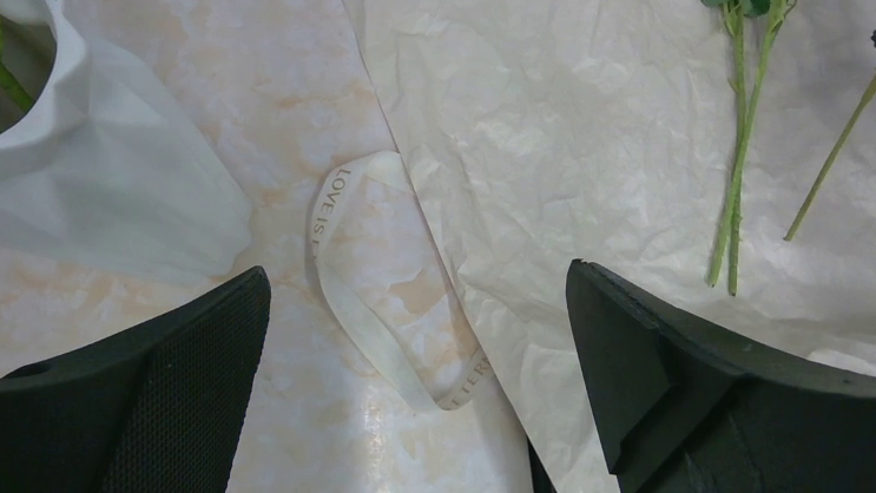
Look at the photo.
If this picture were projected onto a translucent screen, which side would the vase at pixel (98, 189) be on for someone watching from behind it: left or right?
Right
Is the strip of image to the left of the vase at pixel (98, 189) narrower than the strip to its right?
Yes
